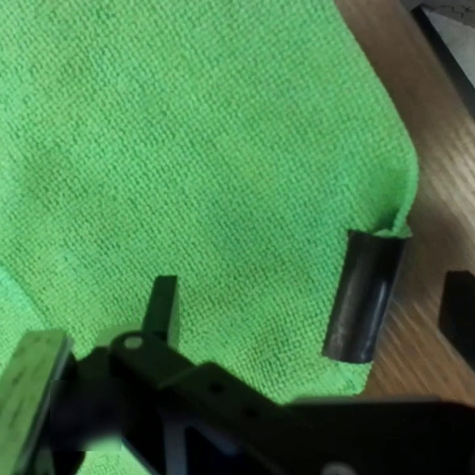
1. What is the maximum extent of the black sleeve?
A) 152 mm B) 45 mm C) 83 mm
B)
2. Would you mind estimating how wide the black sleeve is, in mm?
17 mm
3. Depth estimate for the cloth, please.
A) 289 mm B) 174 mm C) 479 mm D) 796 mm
B)
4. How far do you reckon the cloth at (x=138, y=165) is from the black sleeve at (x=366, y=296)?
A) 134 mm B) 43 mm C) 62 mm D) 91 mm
D)
